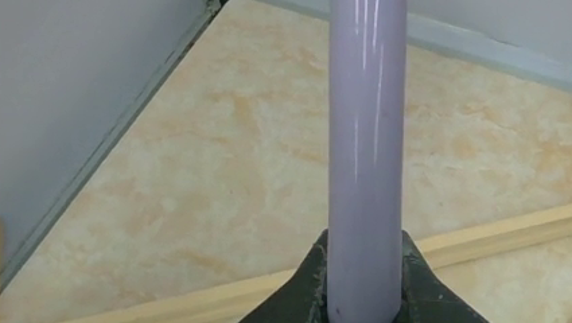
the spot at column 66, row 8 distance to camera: 57 cm
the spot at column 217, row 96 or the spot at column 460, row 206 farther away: the spot at column 217, row 96
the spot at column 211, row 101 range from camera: 64 cm
